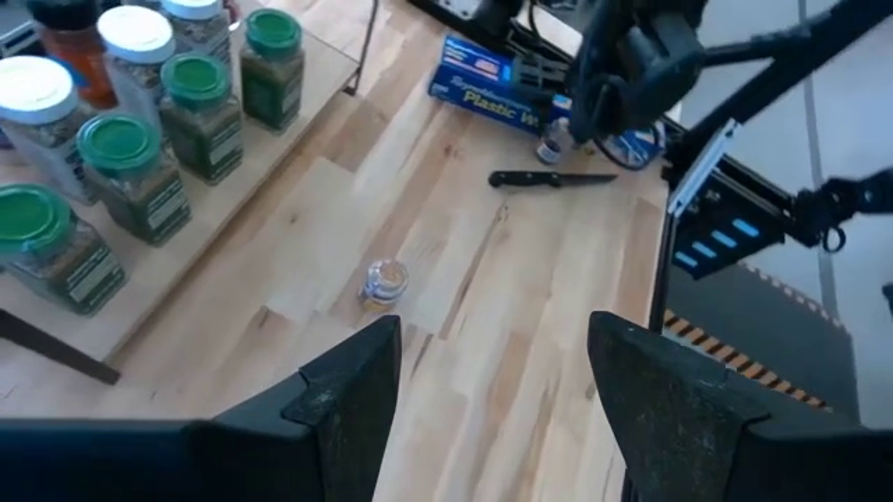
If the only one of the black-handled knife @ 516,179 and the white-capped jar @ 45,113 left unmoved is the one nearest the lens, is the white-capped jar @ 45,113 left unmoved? Yes
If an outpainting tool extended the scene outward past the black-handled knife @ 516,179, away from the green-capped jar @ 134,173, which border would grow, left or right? Right
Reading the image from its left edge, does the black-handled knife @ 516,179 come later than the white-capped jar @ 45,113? Yes
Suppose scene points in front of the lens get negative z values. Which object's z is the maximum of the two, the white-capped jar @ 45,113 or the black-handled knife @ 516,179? The white-capped jar
